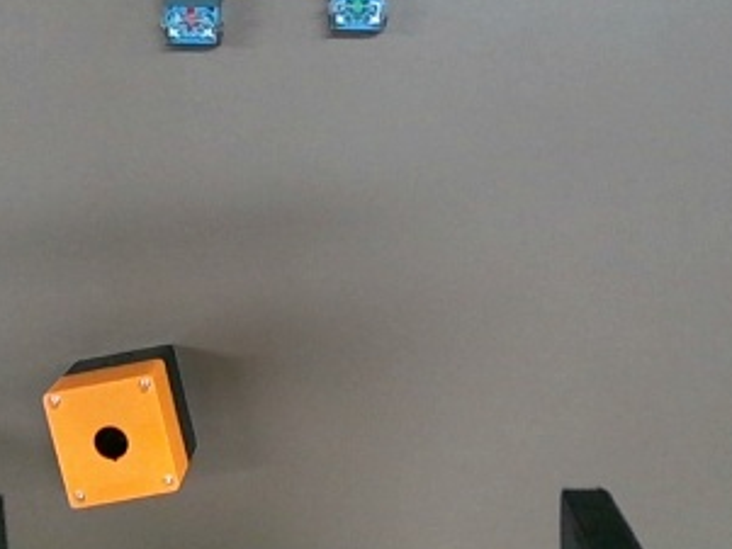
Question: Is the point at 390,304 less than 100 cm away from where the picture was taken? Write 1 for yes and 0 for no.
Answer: 1

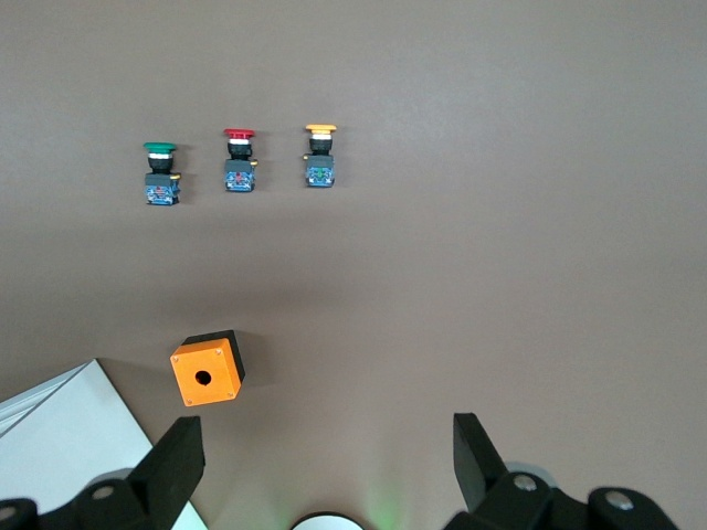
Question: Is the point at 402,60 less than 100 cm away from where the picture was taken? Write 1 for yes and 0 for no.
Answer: 1

